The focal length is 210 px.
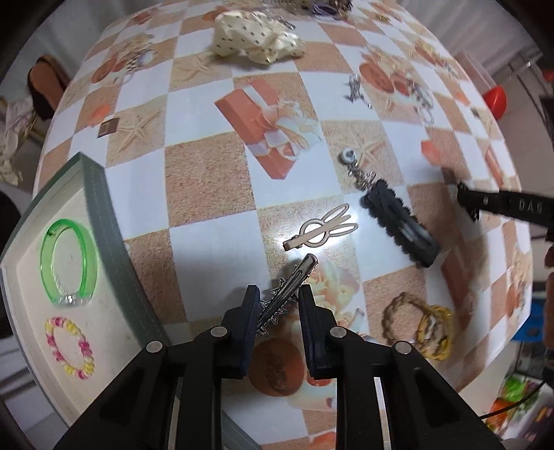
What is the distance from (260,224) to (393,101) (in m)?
0.194

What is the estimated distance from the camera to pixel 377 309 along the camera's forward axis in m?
0.145

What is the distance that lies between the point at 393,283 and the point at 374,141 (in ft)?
0.397

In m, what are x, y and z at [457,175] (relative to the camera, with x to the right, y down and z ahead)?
(0.201, -0.069, 0.171)

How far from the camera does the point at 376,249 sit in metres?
0.151

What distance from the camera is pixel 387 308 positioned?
14.6cm

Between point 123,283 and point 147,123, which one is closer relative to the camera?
point 123,283

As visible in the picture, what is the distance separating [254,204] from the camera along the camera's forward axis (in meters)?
0.145

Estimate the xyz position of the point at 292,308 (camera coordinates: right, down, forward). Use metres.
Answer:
(0.009, 0.049, 0.140)

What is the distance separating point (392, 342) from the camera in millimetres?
143

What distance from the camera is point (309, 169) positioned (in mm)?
152

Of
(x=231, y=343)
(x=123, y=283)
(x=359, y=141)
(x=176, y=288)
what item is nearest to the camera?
(x=231, y=343)

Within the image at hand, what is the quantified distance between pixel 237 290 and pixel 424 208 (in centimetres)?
17.2

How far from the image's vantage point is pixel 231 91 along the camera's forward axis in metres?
0.155

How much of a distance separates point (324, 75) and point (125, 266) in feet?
0.799

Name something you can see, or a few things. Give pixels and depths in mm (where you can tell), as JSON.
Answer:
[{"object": "pink-yellow spiral hair tie", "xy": [70, 348]}, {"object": "beige rabbit clip", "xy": [320, 230], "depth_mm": 148}, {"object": "black fuzzy clip", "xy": [398, 225], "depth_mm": 150}, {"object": "green bangle", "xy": [68, 262]}, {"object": "cream dotted scrunchie", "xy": [256, 35]}, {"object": "silver star hair clip", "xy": [289, 287], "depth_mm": 131}]

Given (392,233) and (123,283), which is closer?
(123,283)

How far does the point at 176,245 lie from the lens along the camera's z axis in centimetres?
13.7
